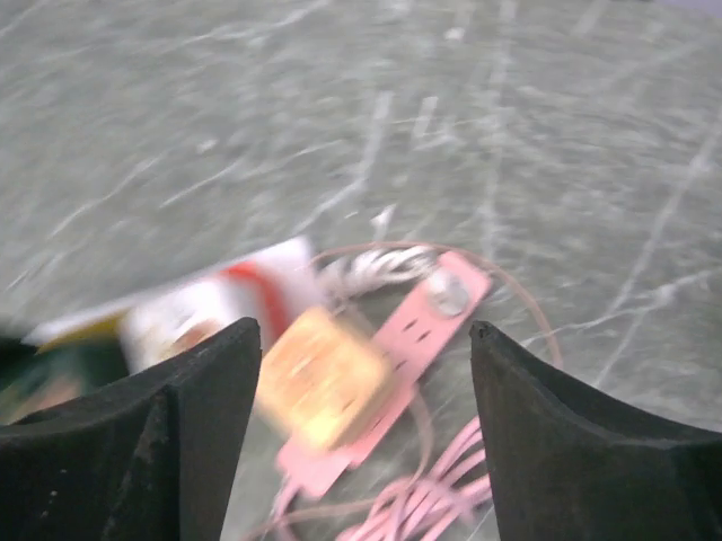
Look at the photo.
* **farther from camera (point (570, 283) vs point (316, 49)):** point (316, 49)
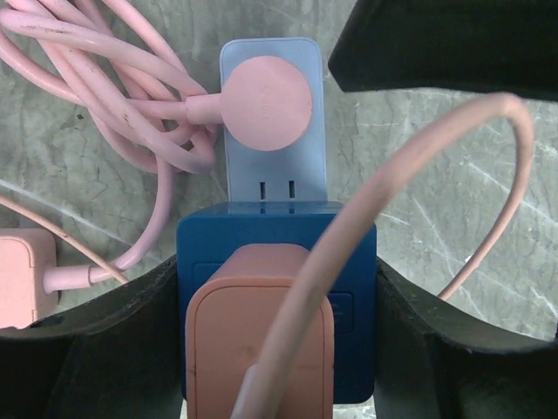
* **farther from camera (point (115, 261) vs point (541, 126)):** point (541, 126)
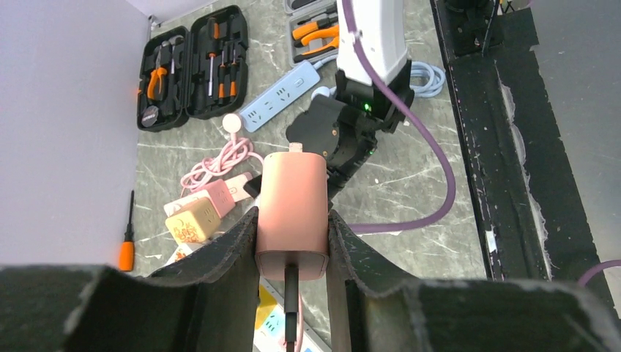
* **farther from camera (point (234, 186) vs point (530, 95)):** point (234, 186)
